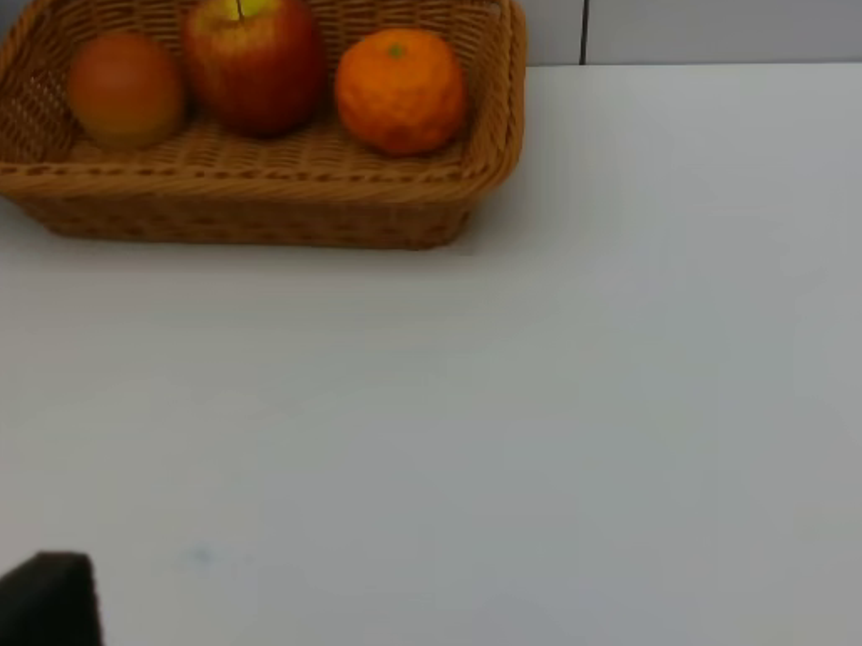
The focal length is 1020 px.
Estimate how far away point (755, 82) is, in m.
0.676
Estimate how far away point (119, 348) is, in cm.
51.4
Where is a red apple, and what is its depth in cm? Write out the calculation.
Pixel: (250, 39)
Edge pixels: (192, 87), (320, 33)
Span in pixels = sqrt((320 - 192)^2 + (87 - 33)^2) = 139 px
True span ≈ 8.0 cm
Depth = focal length * true span / span in pixels = 1020 * 8.0 / 139 = 58.7 cm
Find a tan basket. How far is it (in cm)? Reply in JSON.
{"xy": [310, 186], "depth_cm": 50.2}
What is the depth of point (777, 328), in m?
0.527
